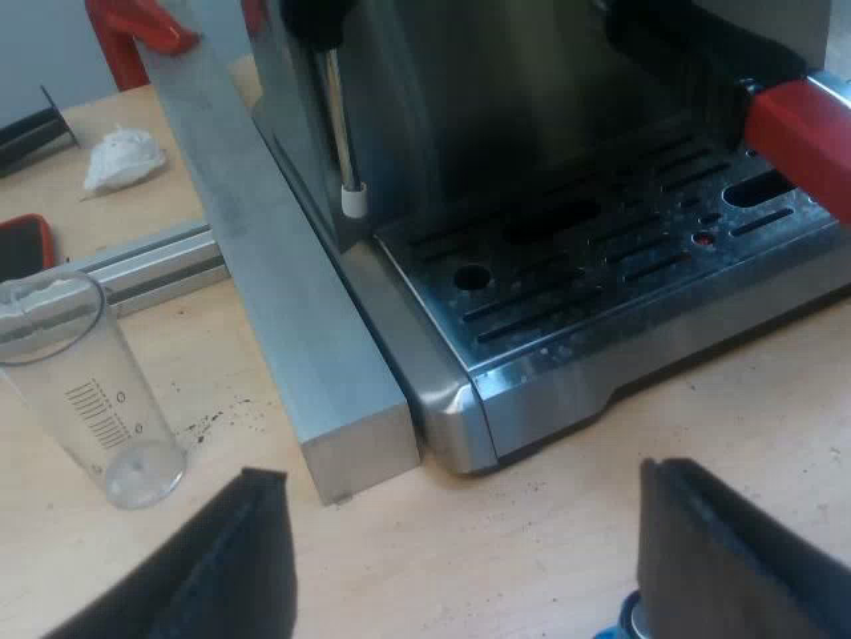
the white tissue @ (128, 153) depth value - 22 in.
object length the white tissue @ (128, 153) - 2 in.
